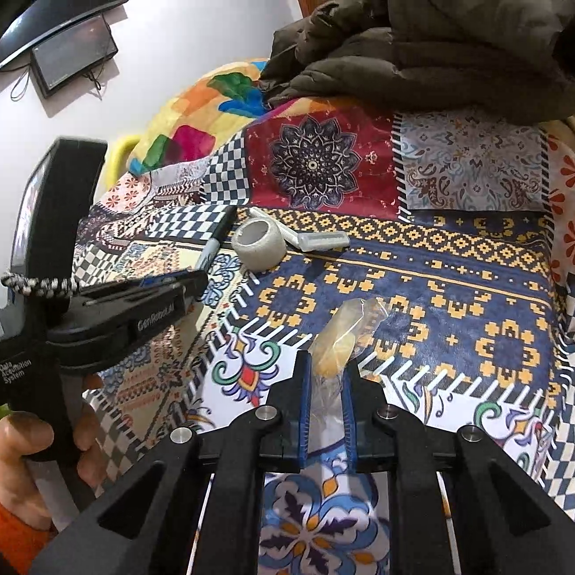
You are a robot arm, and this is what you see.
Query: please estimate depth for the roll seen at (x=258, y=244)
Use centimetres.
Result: The camera is 18.5 centimetres from the roll seen at (x=258, y=244).
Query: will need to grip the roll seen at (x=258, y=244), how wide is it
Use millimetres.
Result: I'd put it at 35 millimetres.
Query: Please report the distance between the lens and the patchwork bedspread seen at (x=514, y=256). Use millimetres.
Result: Somewhere near 158 millimetres.
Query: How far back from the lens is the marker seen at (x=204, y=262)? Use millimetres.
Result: Around 224 millimetres.
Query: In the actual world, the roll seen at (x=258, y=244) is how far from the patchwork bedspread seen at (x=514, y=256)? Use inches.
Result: Just about 7.2 inches.
